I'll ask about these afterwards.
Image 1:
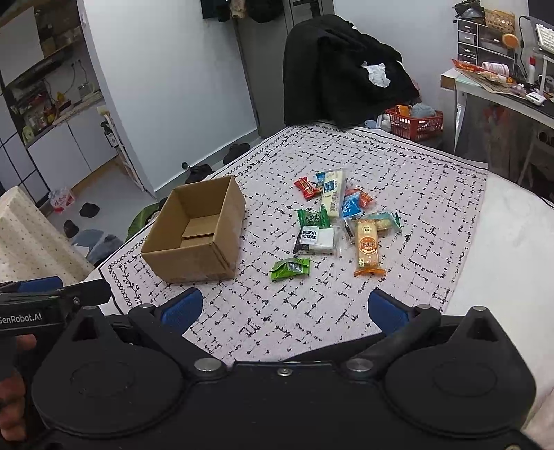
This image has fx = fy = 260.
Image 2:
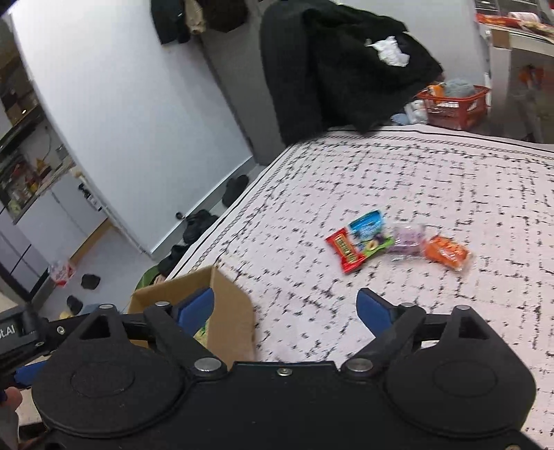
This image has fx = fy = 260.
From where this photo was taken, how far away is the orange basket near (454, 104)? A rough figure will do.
It's about 0.40 m away.
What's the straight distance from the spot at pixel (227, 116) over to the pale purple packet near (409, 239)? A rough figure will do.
I get 1.45 m.
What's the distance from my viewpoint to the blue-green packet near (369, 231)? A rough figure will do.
Close to 0.32 m.
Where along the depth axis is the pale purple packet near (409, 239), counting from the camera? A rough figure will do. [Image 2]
The depth is 0.28 m.
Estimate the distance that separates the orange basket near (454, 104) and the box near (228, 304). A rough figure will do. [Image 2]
Roughly 0.55 m.
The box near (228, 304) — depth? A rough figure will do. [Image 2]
Roughly 0.26 m.
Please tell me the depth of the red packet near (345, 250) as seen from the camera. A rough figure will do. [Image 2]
The depth is 0.32 m.
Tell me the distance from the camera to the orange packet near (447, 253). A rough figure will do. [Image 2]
I'd say 0.25 m.
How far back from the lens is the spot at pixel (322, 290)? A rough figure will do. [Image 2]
Roughly 0.31 m from the viewpoint.
